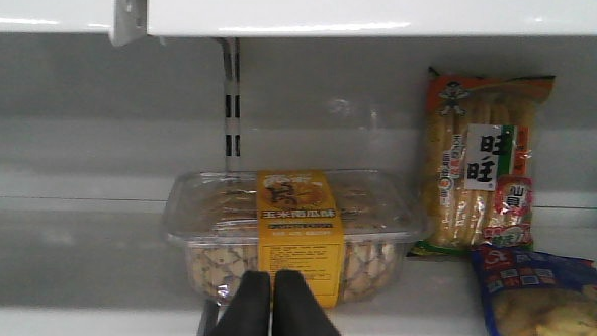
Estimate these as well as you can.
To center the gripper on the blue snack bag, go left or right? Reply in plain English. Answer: To grasp the blue snack bag, the jaws have to slide right.
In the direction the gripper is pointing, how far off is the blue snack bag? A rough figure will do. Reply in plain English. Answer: The forward offset of the blue snack bag from the gripper's fingertips along the approach axis is 268 mm.
